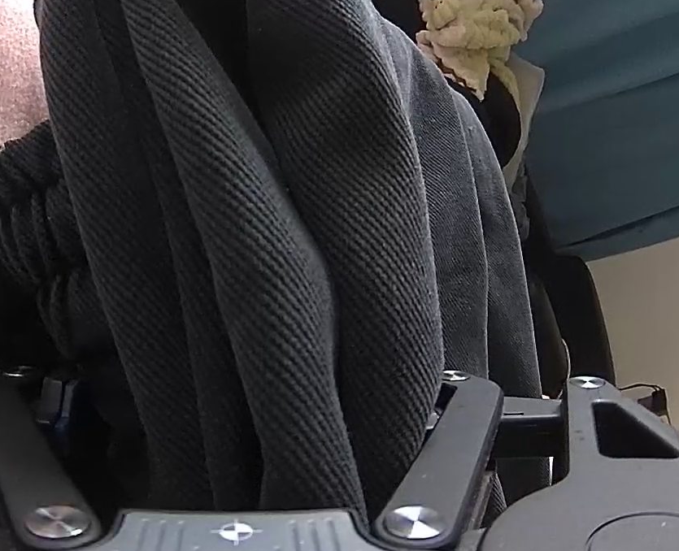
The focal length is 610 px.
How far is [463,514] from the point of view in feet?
0.230

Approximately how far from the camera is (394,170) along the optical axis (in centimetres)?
9.1

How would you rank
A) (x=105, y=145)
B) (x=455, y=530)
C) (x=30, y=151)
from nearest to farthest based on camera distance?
(x=455, y=530), (x=105, y=145), (x=30, y=151)

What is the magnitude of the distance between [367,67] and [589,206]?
200.2 centimetres

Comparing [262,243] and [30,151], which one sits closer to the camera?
[262,243]

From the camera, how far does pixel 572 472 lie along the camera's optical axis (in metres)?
0.075

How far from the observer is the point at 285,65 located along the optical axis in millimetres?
90

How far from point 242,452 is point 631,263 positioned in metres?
2.067

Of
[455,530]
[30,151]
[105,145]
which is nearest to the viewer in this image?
[455,530]

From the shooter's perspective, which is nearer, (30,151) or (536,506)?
(536,506)

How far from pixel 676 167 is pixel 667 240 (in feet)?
0.878

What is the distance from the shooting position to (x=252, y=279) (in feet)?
0.268

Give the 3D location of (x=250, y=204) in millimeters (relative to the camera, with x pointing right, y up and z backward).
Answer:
(-12, 10, -82)

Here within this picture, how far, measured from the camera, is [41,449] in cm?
7.5

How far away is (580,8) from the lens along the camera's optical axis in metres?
1.388

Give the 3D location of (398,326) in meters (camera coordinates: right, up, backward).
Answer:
(0.009, -0.008, -0.091)

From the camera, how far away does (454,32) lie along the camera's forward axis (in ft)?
3.582

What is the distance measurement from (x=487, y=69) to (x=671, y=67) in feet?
2.374

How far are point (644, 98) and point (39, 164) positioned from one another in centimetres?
181.0

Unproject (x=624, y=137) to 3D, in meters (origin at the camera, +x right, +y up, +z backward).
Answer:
(0.876, 0.381, -1.682)

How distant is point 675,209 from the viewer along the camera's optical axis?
1865 millimetres

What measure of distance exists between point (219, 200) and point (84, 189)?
0.024 metres

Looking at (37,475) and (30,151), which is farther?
(30,151)
